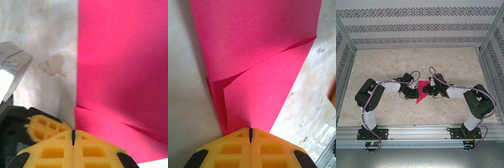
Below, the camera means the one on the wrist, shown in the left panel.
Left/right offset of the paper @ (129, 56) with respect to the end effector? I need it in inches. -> 1.6 inches right
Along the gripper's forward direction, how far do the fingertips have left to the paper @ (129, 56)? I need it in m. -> 0.031 meters
